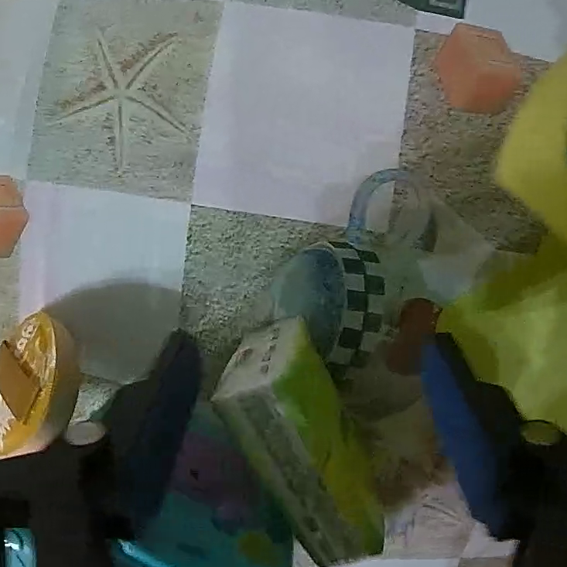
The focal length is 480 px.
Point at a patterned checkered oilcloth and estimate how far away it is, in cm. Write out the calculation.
Location: (363, 270)
Edges: (357, 248), (357, 365)
Apparent size = 365 - 248 = 117 px
True size ≈ 3.9 cm
Depth = focal length * true size / apparent size = 480 * 3.9 / 117 = 16.0 cm
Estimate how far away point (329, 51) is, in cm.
14.1
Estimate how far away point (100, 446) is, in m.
0.07
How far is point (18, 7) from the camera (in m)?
0.14
